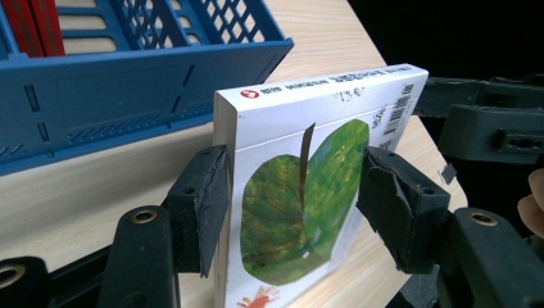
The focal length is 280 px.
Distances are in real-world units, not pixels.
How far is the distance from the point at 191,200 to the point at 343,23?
1.589 feet

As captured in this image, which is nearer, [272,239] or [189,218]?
[189,218]

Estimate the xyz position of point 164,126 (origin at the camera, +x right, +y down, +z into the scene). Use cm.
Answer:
(-8.8, -2.3, 23.1)

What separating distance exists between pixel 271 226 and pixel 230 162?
2.14 inches

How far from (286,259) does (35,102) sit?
0.159m

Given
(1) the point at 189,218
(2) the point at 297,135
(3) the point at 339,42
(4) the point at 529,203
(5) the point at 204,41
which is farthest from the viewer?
(3) the point at 339,42

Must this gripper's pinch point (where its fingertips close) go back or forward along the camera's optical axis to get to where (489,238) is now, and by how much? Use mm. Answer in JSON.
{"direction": "back", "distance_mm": 62}

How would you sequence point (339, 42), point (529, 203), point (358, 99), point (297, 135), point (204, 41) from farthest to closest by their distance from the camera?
1. point (339, 42)
2. point (204, 41)
3. point (529, 203)
4. point (358, 99)
5. point (297, 135)

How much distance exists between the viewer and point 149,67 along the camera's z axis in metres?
0.154

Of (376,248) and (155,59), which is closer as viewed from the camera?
(155,59)

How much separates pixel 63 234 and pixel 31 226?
17 mm

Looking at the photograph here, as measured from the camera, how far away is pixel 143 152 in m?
0.218

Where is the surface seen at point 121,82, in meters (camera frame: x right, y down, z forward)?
(-0.083, -0.040, 0.154)

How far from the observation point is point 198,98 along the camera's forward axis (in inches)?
8.62

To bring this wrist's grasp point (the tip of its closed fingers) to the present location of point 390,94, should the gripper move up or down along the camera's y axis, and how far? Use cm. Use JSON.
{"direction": "up", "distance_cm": 3.8}

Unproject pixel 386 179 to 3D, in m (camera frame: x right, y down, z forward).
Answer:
(0.031, 0.007, 0.074)

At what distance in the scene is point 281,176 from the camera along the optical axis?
0.366 ft

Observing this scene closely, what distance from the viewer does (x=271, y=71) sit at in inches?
9.37

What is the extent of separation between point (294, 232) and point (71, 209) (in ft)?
0.478

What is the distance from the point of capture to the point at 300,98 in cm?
9.9

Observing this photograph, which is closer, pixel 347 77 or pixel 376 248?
pixel 347 77

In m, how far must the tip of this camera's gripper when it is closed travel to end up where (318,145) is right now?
0.015

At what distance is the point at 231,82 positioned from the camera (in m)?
0.222

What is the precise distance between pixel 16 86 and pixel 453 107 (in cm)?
19.4

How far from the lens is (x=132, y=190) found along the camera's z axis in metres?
0.204

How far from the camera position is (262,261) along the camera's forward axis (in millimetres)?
154

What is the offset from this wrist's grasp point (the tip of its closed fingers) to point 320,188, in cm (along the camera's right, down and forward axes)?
(1.6, 1.2, 3.8)
